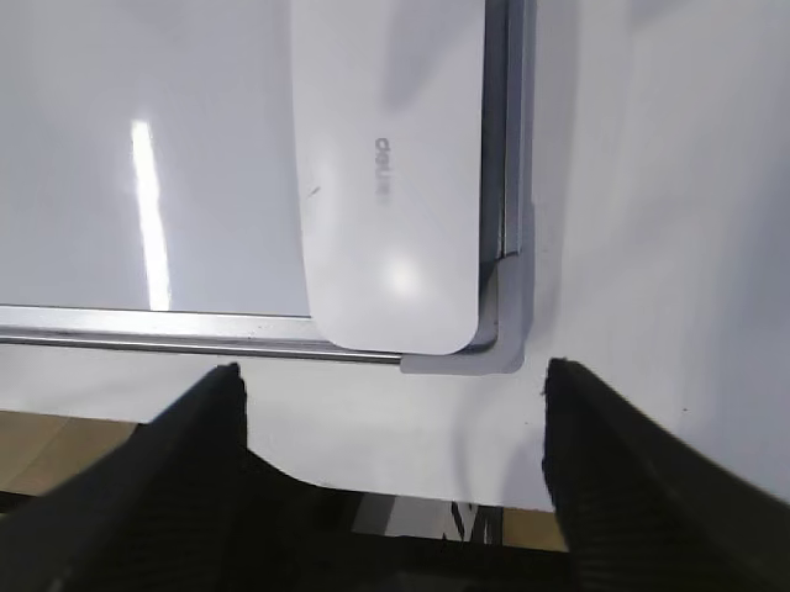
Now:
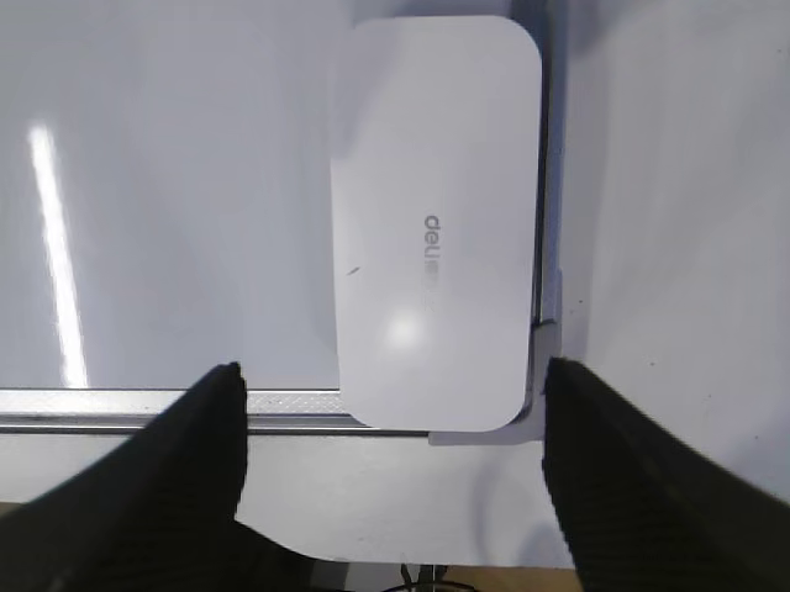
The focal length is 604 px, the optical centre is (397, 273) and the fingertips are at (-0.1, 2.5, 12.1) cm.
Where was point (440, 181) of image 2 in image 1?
[389, 105]
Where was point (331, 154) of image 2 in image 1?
[292, 78]
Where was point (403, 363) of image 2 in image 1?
[363, 286]
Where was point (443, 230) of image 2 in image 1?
[393, 151]
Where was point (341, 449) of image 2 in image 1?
[325, 374]
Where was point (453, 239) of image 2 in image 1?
[403, 162]
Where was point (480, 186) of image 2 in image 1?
[426, 110]
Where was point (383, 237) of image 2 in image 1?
[339, 159]
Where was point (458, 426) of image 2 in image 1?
[418, 348]
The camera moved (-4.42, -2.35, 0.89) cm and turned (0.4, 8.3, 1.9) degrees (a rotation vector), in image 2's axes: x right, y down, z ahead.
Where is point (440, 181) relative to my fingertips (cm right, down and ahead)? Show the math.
Same point in image 1: (389, 105)
Lens distortion: small
Without the rotation = (389, 105) rotated by (-0.4, -8.3, -1.9) degrees = (295, 109)
Parallax in x = 295 - 440 = -145 px
Pixels from centre = 295 - 397 = -102 px
Depth = (focal length * move right - pixels from centre * move ahead) / parallax = (604 * (-4.42) - (-102) * 0.89) / (-145) = (-2669.68 - (-90.78)) / (-145) = -2578.9 / (-145) = 17.8 cm
Right of the camera = (x - centre x) * depth / focal length = (440 - 397) * 17.8 / 604 = 1.3 cm
Down from the camera = (y - centre y) * depth / focal length = (181 - 273) * 17.8 / 604 = -2.7 cm
From the fingertips = (right, down, depth) - fingertips = (1.3, -2.7, 17.8) - (-0.1, 2.5, 12.1) = (1.4, -5.2, 5.7) cm
Is that point where the fingertips would close? no
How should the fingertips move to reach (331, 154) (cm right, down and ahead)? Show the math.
Same point in image 1: (292, 78)
Lens distortion: small
Without the rotation = (292, 78) rotated by (-0.4, -8.3, -1.9) degrees = (193, 81)
Parallax in x = 193 - 331 = -138 px
Pixels from centre = 193 - 397 = -204 px
Depth = (focal length * move right - pixels from centre * move ahead) / parallax = (604 * (-4.42) - (-204) * 0.89) / (-138) = (-2669.68 - (-181.56)) / (-138) = -2488.12 / (-138) = 18.0 cm
Right of the camera = (x - centre x) * depth / focal length = (331 - 397) * 18.0 / 604 = -2.0 cm
Down from the camera = (y - centre y) * depth / focal length = (154 - 273) * 18.0 / 604 = -3.5 cm
From the fingertips = (right, down, depth) - fingertips = (-2.0, -3.5, 18.0) - (-0.1, 2.5, 12.1) = (-1.9, -6.0, 5.9) cm
Is that point where the fingertips would close? no
